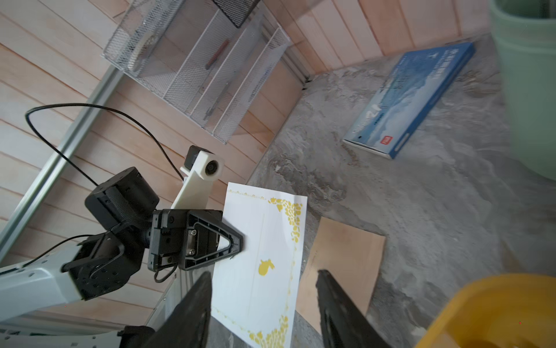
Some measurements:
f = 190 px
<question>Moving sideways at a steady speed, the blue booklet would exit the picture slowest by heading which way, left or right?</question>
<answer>left</answer>
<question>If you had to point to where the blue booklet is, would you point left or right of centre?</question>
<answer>right</answer>
